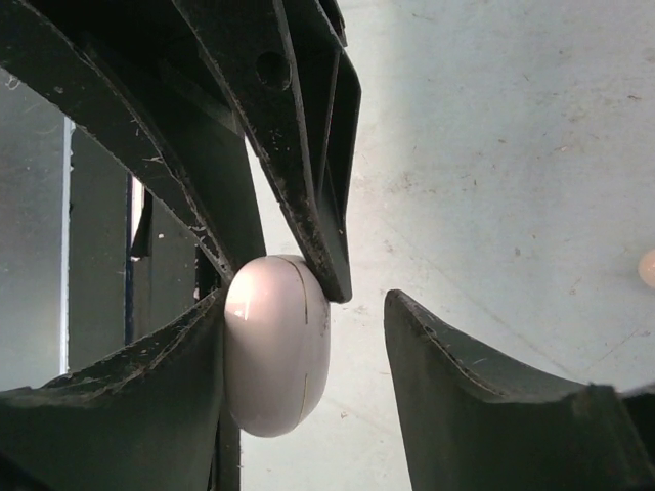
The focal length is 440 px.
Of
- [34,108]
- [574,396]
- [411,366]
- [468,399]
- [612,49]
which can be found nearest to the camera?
[574,396]

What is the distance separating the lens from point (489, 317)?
0.244 metres

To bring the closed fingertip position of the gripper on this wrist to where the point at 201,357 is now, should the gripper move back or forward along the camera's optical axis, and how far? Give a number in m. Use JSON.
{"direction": "back", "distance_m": 0.041}

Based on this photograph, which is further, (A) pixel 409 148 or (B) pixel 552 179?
(A) pixel 409 148

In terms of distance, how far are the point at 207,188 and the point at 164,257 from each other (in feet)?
0.656

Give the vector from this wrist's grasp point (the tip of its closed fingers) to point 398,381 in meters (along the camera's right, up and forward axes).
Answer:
(0.028, -0.020, -0.024)

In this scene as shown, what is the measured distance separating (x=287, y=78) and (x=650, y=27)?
220mm

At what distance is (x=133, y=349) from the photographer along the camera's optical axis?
9.4 cm

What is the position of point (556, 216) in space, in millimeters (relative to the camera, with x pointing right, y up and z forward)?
(119, 15, 234)

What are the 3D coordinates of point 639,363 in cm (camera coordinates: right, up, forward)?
(15.3, -5.8, 22.2)

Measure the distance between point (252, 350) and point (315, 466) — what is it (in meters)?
0.190

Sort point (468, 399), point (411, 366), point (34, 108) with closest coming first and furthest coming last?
point (468, 399) < point (411, 366) < point (34, 108)

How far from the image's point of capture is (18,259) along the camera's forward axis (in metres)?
0.356

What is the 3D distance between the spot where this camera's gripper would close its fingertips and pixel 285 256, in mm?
20

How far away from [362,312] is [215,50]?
0.197 meters

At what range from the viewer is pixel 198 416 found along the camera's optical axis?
0.344ft

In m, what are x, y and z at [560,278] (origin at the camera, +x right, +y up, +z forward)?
(0.121, -0.017, 0.233)

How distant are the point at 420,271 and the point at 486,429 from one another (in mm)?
196

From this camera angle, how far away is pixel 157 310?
1.019ft

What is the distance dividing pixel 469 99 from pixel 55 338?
34.7 centimetres

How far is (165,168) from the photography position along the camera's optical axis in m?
0.117

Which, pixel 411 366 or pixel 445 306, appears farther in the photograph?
pixel 445 306

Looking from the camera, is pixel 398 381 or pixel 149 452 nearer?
pixel 149 452

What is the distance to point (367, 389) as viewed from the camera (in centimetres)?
26.4

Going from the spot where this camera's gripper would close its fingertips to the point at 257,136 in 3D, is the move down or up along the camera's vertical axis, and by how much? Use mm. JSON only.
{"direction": "up", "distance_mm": 45}

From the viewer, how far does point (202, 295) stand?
0.991 ft

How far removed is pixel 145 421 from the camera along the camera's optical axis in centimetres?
7.3
